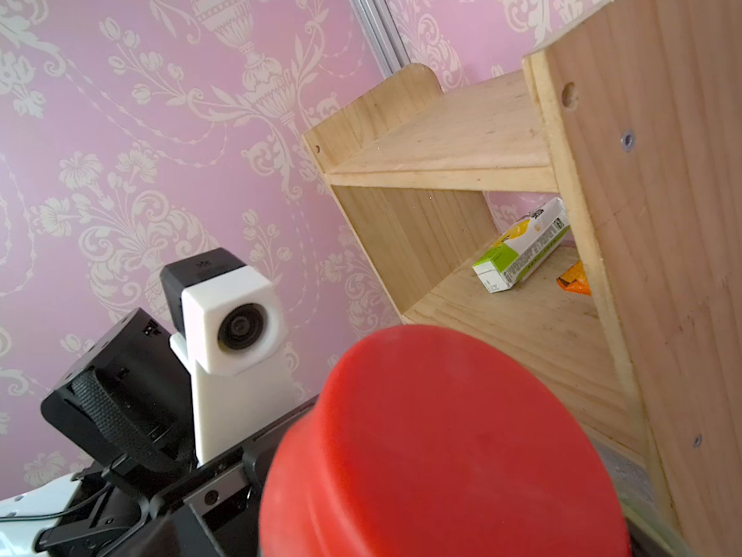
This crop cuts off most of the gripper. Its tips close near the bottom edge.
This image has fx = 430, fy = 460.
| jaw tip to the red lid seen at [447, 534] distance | 3.6 centimeters |
